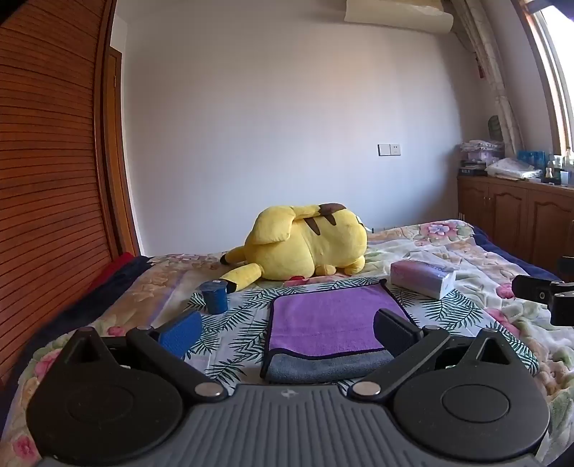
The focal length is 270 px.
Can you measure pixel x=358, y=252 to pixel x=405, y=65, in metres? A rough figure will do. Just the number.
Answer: 1.7
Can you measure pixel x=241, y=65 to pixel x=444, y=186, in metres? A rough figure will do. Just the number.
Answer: 1.7
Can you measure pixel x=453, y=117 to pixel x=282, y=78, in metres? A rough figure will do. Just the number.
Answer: 1.3
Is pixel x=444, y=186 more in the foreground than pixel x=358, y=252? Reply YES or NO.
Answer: NO.
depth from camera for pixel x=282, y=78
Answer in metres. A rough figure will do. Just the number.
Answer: 1.5
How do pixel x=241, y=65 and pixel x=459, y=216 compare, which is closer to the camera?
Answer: pixel x=241, y=65
